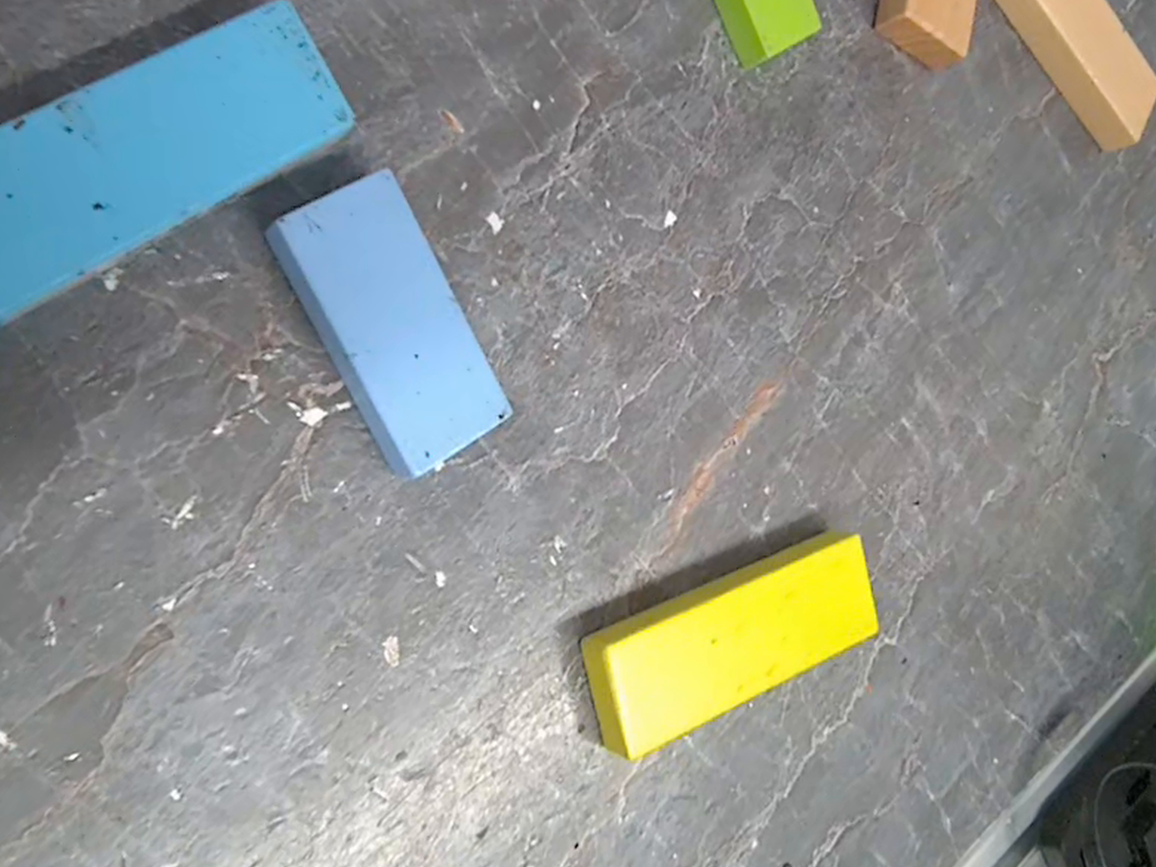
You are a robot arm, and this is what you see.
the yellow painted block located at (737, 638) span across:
3 cm
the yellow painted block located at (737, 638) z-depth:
26 cm
